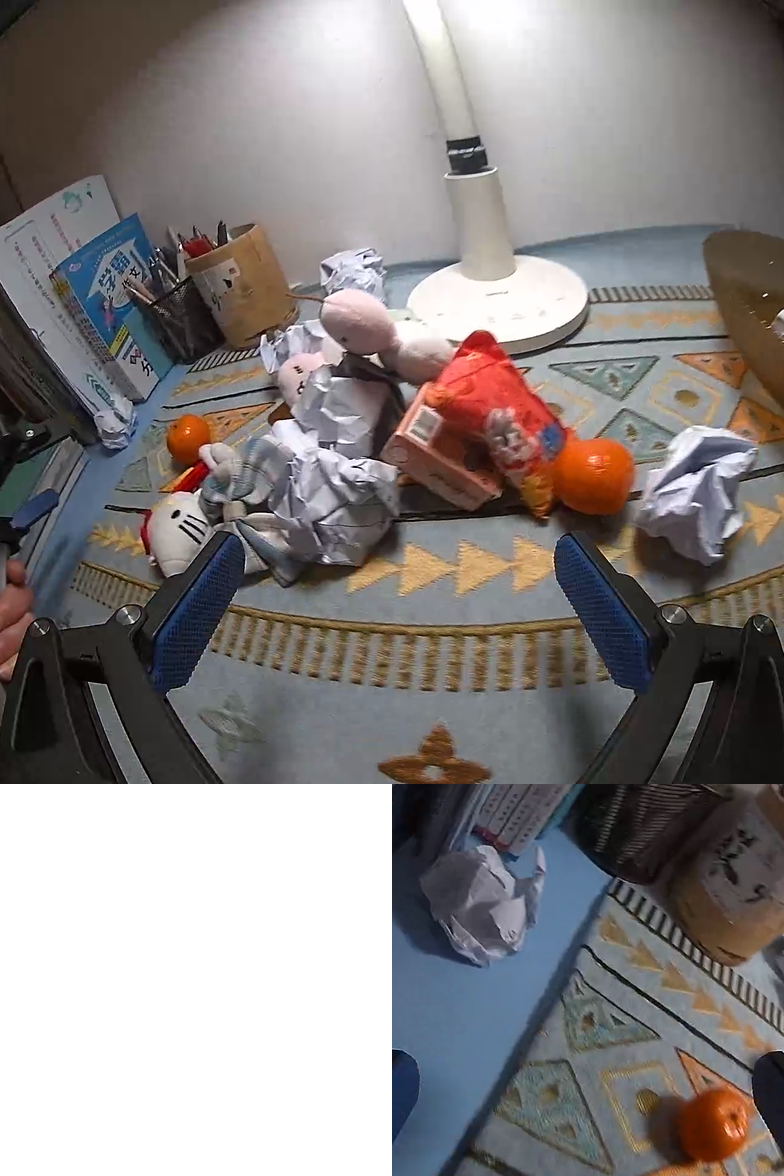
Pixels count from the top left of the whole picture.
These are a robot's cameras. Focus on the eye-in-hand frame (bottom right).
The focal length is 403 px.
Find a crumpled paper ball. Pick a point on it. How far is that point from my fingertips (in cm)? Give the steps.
Where the fingertips would meet: at (580, 1042), depth: about 13.1 cm
Crumpled paper ball: at (485, 907), depth: about 16.9 cm
Forward = object depth - fingertip depth = 16.9 - 13.1 = 3.8 cm
Right of the fingertips: about -4.1 cm
Down from the fingertips: about -4.8 cm
Straight-line distance = sqrt(forward^2 + right^2 + down^2) = sqrt(3.8^2 + (-4.1)^2 + (-4.8)^2) = 7.4 cm
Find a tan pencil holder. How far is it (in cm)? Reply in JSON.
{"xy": [757, 881], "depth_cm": 25.6}
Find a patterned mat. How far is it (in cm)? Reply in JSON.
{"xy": [587, 1025], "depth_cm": 20.3}
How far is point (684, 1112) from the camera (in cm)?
18.3
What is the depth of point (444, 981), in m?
0.174
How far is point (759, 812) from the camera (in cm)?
24.8
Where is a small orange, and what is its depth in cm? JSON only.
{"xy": [713, 1123], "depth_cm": 17.1}
